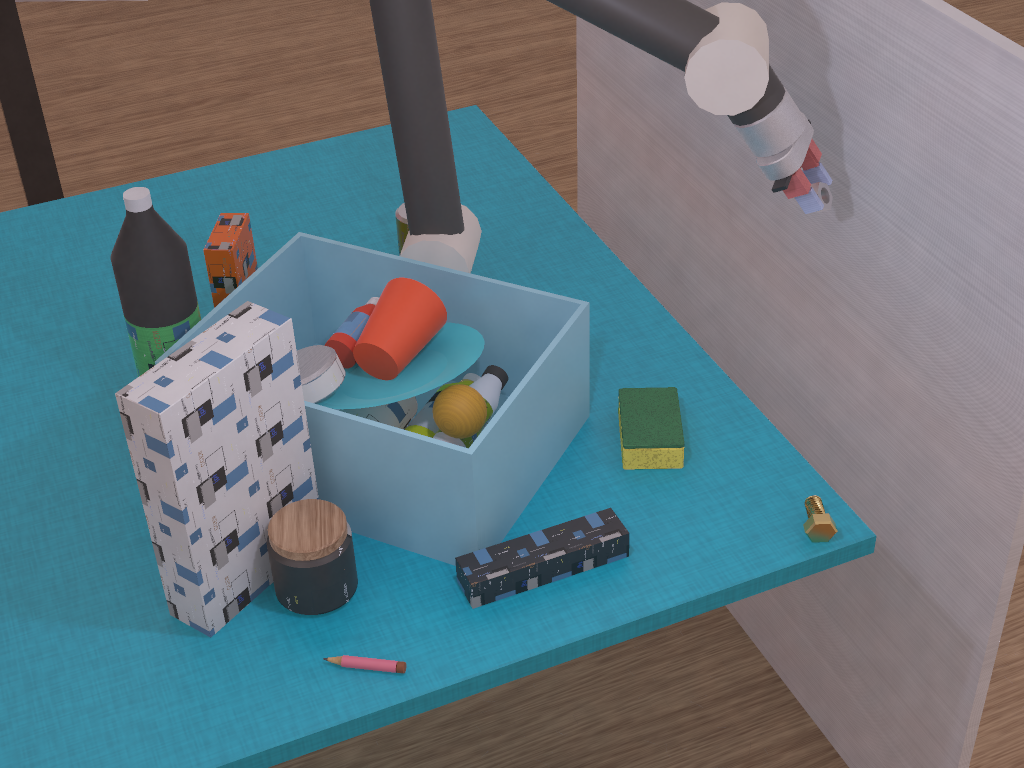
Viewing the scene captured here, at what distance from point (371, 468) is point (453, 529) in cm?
11.0

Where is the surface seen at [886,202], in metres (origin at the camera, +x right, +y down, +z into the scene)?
(0.455, -0.220, 1.787)

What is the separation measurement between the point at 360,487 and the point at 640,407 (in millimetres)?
365

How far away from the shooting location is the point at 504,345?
5.919 ft

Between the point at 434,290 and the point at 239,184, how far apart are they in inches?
24.95

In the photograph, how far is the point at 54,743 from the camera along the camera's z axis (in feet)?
4.724

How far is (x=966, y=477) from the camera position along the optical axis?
178.6 cm

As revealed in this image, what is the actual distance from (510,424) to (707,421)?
327 mm

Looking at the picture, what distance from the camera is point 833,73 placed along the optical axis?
1.818 metres

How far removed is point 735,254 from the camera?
86.17 inches

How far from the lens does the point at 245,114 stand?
4.136 metres

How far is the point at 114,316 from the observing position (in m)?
2.026

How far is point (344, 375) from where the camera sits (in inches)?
65.76

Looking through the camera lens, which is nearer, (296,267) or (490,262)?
(296,267)

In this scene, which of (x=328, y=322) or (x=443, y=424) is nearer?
(x=443, y=424)

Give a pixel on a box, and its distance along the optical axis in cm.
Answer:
(219, 460), 145.7 cm

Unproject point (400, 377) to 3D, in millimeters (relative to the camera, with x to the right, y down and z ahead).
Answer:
(-129, -8, 1699)

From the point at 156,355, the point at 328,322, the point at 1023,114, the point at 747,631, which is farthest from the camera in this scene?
the point at 747,631
